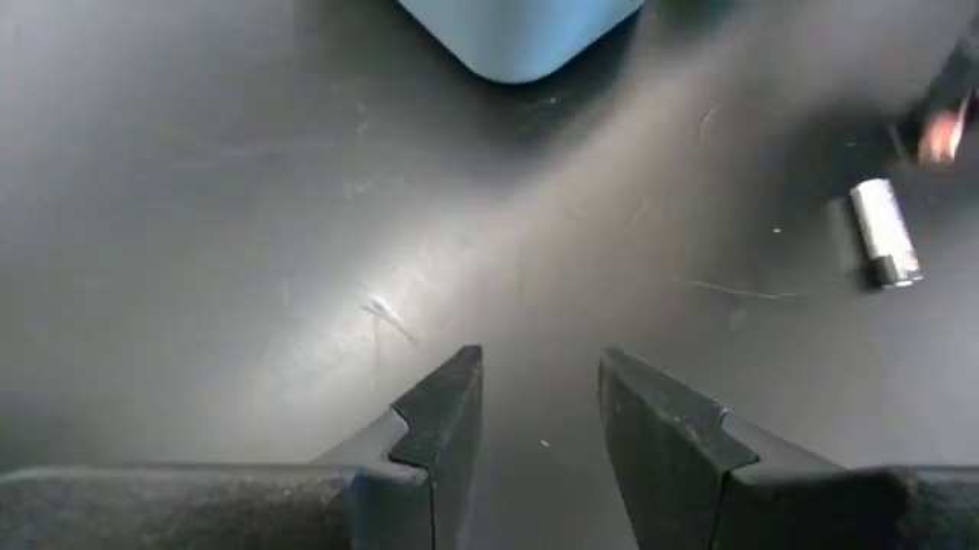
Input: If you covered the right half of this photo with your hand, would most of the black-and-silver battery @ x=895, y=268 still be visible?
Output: No
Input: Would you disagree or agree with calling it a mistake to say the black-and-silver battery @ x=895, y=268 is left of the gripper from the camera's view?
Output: Agree
